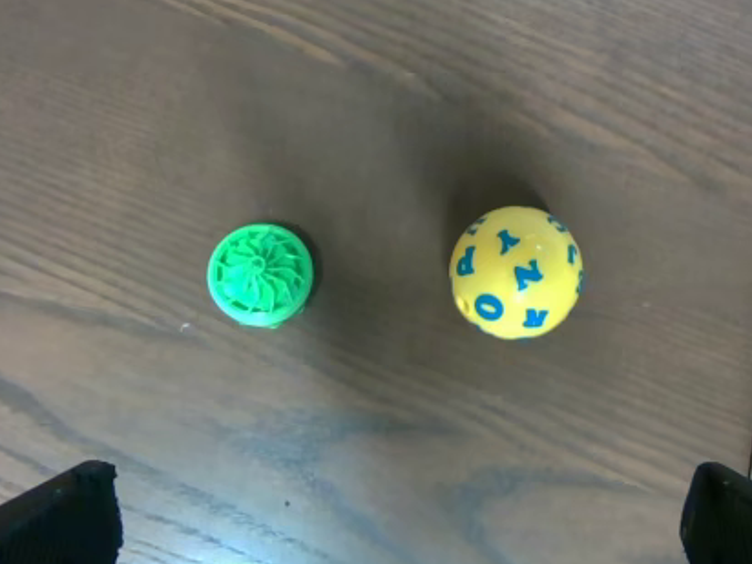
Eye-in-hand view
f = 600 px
After rotating the image 360 degrees, is the yellow ball on the right or left of the green ridged toy?
[A] right [B] left
Answer: A
If I put my fingers on the right side of the green ridged toy, from the camera's view, are they between the green ridged toy and the yellow ball?
[A] no [B] yes
Answer: B
